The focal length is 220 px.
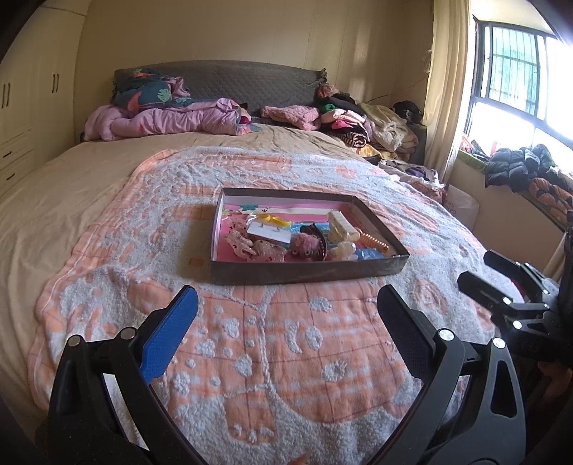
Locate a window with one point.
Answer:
(519,93)

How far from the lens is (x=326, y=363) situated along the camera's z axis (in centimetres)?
19.9

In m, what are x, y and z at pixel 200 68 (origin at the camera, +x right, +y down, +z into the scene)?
(-0.797, -1.492, 1.557)

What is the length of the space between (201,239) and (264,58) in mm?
2250

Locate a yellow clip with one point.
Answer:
[274, 220]

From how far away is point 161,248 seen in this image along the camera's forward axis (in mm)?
303

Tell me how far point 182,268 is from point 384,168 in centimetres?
158.8

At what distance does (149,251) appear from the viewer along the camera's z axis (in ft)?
0.962

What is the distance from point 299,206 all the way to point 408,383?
0.391 metres

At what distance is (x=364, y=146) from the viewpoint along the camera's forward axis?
1638 mm

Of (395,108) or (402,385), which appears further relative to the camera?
(395,108)

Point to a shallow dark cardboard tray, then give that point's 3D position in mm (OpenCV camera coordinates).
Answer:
[304, 274], at (25, 61, 283)

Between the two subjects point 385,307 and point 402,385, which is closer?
point 385,307

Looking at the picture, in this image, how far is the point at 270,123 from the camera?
1.733 meters

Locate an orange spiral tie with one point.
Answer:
(376, 243)

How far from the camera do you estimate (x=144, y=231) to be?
330 mm

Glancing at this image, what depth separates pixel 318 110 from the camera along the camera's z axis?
5.741 ft

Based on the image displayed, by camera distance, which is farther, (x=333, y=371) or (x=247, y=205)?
(x=247, y=205)

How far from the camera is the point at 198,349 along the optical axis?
186 millimetres

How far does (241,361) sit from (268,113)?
1.916 metres

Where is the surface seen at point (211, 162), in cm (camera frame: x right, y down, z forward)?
(-23.7, -20.5, 65.2)
